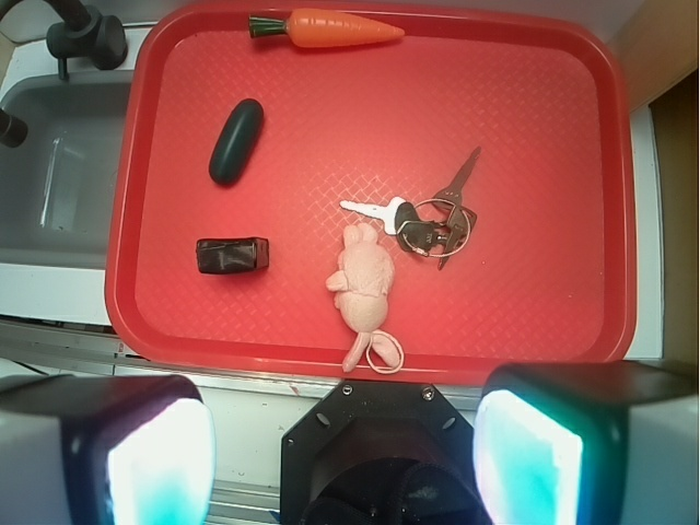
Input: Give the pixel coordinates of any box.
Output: column 232, row 257
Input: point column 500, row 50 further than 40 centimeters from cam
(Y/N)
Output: N
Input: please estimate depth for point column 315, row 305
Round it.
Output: 29 centimeters
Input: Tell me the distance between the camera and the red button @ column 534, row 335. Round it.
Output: not in frame
